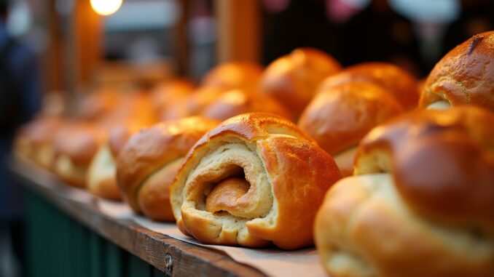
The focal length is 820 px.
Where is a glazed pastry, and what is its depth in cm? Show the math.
Position in the image: (252, 184)
Edge pixels: (170, 201), (335, 165)
Span in pixels = sqrt((335 - 170)**2 + (201 - 165)**2) = 169 px
Real span ~ 10.5 cm
Depth = focal length * real span / span in pixels = 820 * 10.5 / 169 = 50.9 cm
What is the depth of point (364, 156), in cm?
43.8
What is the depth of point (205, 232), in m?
0.520
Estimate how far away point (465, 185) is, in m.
0.385
